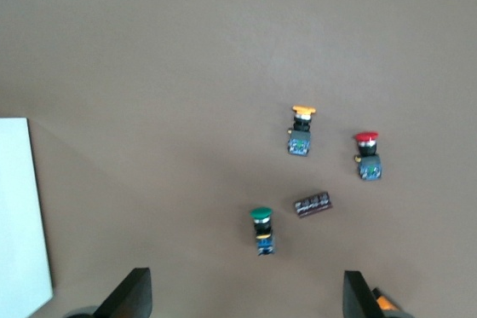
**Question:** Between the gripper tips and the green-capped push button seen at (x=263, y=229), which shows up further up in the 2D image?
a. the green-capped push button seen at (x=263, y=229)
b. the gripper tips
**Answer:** a

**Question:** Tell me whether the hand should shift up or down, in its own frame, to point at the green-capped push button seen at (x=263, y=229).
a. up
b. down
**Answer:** b

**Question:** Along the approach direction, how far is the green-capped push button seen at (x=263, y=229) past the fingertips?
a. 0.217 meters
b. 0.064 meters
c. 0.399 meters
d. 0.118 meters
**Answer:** c

